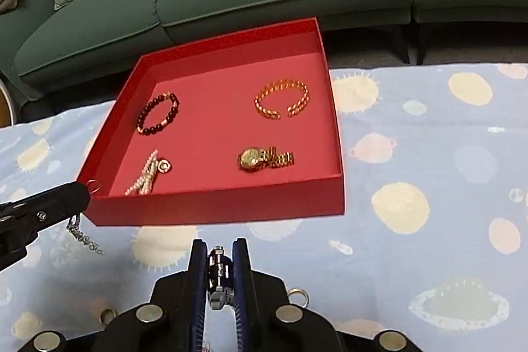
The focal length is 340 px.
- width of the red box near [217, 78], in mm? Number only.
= 250
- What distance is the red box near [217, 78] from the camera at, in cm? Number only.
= 42.7
